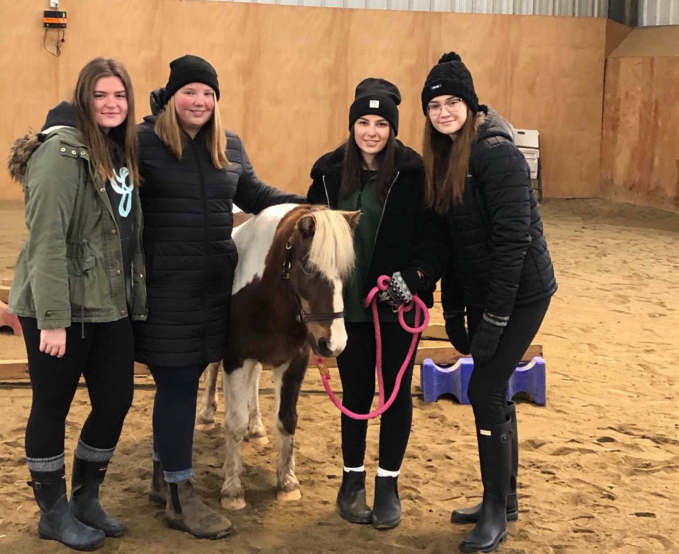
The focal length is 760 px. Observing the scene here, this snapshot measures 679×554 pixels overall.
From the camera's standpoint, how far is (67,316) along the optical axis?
2.17 meters

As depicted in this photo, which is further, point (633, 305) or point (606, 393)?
point (633, 305)

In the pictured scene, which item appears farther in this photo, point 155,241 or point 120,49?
point 120,49

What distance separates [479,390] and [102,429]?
1234mm

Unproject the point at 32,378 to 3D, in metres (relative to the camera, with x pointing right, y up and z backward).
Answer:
(-0.93, -0.31, -2.29)

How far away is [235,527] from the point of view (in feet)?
8.87

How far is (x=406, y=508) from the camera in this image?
2863 millimetres

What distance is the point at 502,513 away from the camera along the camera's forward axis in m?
2.60

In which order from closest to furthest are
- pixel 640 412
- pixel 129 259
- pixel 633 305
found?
pixel 129 259 → pixel 640 412 → pixel 633 305

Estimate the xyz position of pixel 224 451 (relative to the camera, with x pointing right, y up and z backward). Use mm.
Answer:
(-515, -781, -3404)

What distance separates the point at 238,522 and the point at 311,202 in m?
1.19

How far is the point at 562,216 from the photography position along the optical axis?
34.4 feet

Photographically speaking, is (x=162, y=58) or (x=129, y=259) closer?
(x=129, y=259)

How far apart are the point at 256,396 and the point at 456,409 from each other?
106 cm

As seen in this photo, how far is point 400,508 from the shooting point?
277 centimetres

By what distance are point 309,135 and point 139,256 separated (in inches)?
352

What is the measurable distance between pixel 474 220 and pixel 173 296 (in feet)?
3.28

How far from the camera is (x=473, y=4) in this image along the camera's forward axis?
11.7m

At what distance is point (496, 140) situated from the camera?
2340 millimetres

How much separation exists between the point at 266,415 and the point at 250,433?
310 mm

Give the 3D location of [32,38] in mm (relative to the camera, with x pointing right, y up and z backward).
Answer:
(-4048, 3140, -9984)

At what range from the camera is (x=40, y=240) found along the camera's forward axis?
2152mm

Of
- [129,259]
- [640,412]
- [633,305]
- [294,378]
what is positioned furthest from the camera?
[633,305]
